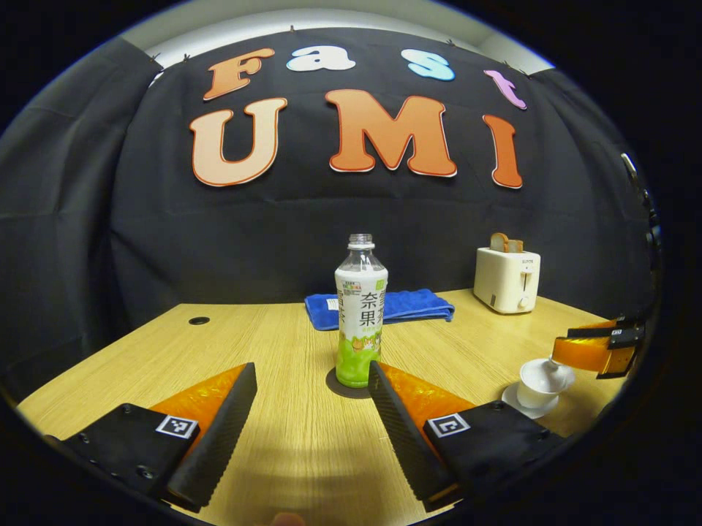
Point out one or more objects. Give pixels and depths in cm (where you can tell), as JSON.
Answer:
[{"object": "white teacup", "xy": [538, 387]}, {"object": "dark round coaster", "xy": [333, 387], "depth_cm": 26.9}, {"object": "water bottle", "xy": [360, 314]}]

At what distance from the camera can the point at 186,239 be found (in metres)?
0.52

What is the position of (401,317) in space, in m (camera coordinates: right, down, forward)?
(0.112, 0.131, 0.483)

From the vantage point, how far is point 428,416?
0.08m

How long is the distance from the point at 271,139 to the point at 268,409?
2.147 feet

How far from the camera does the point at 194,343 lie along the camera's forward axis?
345 mm

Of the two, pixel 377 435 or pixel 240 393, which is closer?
pixel 240 393

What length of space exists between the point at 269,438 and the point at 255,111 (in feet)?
2.57

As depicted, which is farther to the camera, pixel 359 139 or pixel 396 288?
pixel 396 288

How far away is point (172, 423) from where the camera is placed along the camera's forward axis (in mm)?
49

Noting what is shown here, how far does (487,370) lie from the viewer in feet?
0.94

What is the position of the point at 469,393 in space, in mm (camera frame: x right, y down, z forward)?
(172, 194, 241)

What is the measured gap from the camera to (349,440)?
0.17m

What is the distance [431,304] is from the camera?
0.51 m

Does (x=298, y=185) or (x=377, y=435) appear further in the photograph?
(x=298, y=185)

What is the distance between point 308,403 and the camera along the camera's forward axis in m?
0.23

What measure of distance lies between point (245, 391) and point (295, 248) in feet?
1.67

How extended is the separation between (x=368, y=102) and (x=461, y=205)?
1.368 ft
